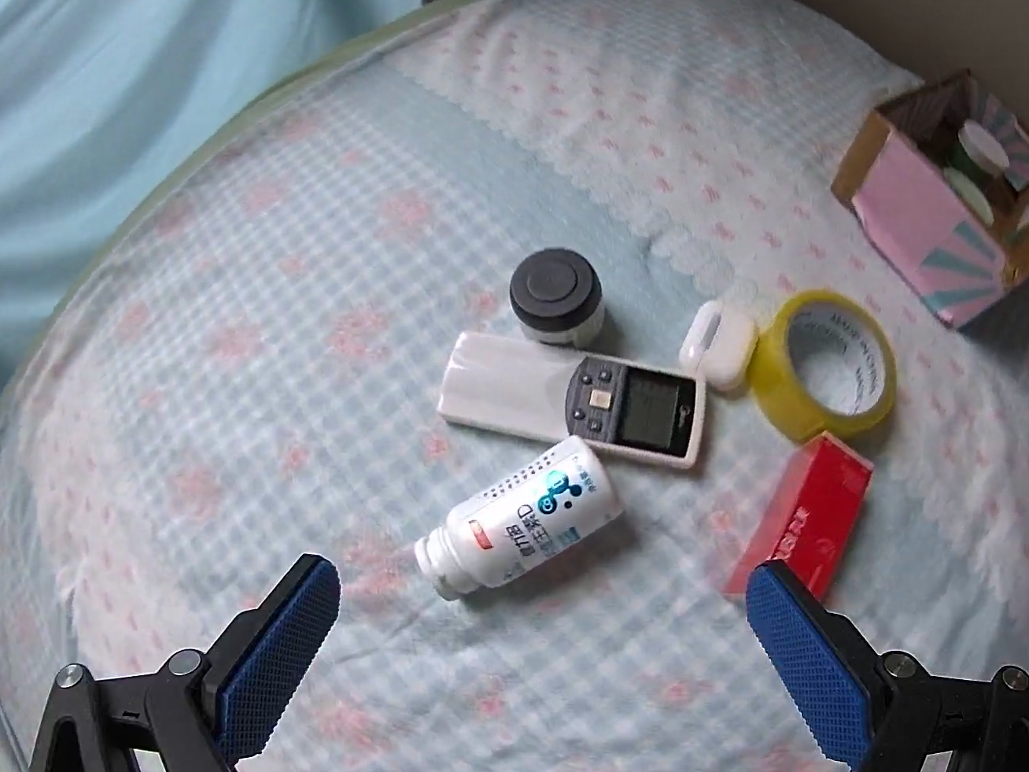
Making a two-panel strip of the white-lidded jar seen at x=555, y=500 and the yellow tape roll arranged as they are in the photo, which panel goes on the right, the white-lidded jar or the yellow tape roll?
the yellow tape roll
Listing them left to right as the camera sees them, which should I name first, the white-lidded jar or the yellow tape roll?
the white-lidded jar
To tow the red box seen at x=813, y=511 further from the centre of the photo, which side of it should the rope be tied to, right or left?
right
